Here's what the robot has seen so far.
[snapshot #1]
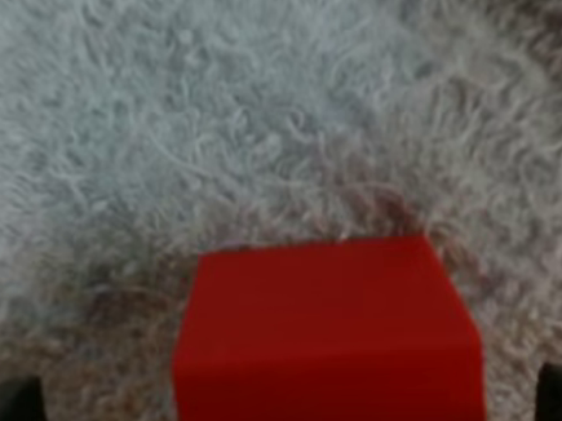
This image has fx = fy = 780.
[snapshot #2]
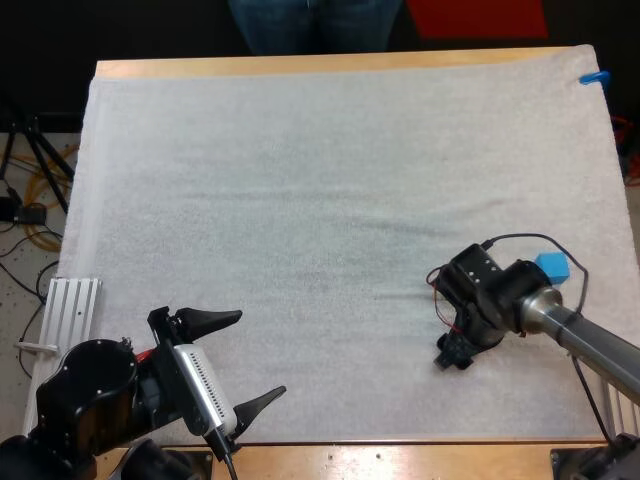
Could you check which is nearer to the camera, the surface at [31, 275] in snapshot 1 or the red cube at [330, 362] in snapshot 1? The red cube at [330, 362] in snapshot 1
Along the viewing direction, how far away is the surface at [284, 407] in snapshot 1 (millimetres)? 93mm
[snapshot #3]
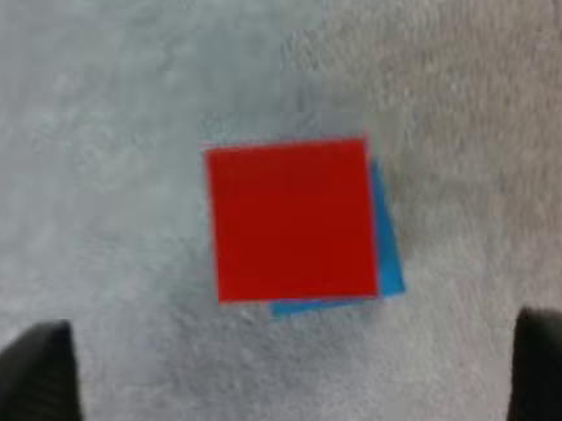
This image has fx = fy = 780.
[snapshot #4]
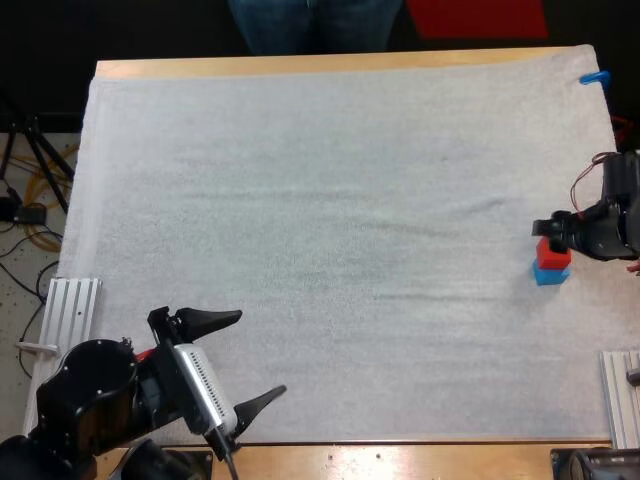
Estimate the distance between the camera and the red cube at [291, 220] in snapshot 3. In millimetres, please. 180mm
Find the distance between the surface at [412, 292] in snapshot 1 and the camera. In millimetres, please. 112mm
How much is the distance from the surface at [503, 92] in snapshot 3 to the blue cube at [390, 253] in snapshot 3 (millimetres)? 66mm
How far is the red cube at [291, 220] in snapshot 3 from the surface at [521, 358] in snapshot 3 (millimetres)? 79mm
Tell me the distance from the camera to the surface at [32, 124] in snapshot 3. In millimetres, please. 254mm
